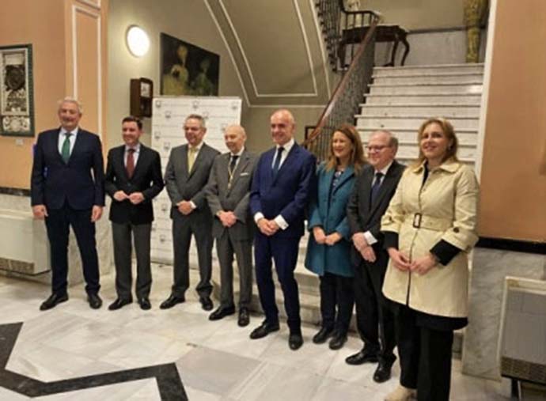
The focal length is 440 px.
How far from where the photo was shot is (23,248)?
375 cm

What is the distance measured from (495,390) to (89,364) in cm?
235

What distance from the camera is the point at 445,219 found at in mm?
1939

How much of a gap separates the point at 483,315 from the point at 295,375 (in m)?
1.15

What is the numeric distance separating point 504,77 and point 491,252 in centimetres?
97

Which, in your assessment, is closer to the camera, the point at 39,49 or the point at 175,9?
the point at 39,49

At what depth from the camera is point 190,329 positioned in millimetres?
3117

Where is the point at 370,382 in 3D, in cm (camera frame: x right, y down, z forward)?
(55, 103, 249)

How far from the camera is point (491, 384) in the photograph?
8.26 ft

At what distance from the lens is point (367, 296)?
2.54 m

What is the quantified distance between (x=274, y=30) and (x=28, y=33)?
358 centimetres

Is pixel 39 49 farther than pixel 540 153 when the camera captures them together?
Yes

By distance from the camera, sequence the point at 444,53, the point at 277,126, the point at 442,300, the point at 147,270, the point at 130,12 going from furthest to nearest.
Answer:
the point at 444,53
the point at 130,12
the point at 147,270
the point at 277,126
the point at 442,300

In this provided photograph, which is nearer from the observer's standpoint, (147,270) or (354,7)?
(147,270)

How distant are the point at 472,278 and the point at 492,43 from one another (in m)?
1.33

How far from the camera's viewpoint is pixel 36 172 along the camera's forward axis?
3318 millimetres

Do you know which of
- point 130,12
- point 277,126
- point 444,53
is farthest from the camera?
point 444,53

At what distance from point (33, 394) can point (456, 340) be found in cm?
253

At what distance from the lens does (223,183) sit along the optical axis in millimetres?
3195

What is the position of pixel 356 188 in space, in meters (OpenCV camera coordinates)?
(0.48, -0.07, 2.54)

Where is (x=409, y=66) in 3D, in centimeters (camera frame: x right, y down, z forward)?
(208, -204, 670)

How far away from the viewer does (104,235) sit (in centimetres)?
423

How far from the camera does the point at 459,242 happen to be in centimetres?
187
